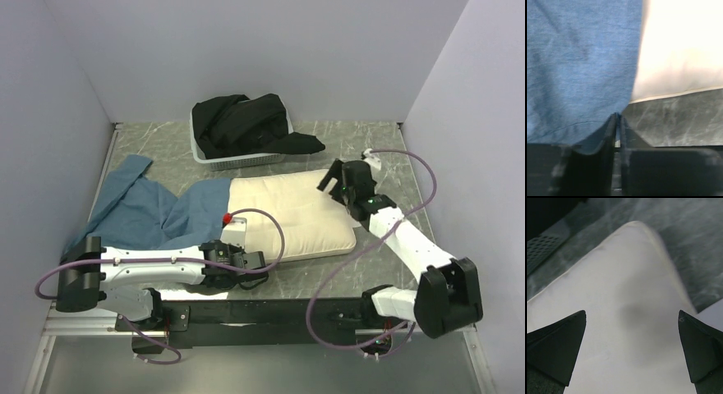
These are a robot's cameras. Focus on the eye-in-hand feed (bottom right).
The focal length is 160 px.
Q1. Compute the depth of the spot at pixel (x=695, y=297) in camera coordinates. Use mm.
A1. Roughly 241 millimeters from the viewpoint.

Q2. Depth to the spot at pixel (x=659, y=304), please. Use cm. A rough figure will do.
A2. Depth: 19 centimeters.

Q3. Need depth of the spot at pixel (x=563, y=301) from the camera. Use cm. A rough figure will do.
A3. It's roughly 25 centimeters from the lens.

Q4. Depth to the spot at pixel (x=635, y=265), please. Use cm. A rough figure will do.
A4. 20 centimeters, roughly.

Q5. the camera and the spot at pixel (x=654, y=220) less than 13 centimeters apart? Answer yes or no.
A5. no

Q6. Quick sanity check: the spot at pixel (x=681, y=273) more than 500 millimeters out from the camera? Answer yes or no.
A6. no

